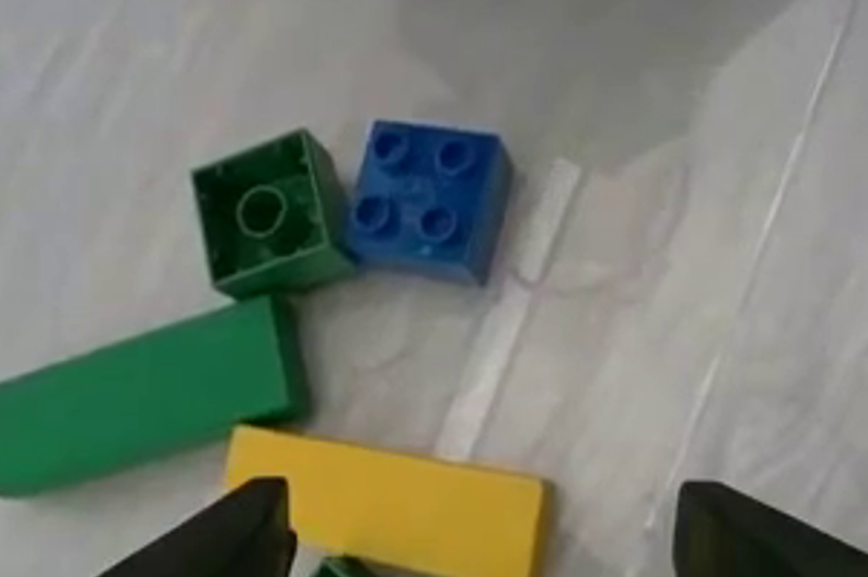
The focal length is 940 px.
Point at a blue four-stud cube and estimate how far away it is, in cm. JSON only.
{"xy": [428, 194], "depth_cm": 21.7}
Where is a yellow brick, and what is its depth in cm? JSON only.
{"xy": [390, 512], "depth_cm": 21.1}
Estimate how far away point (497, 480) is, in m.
0.20
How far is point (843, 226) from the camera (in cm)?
20.7
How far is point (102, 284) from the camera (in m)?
0.27
